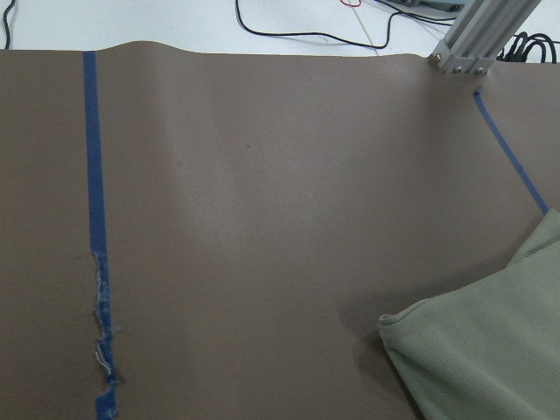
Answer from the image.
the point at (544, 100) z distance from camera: 19.4 in
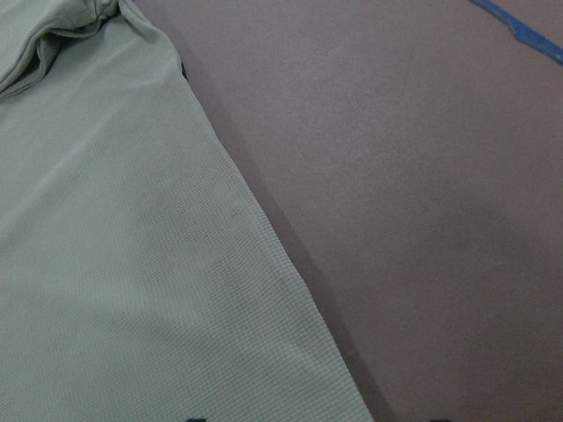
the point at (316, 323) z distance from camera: 7.2 in
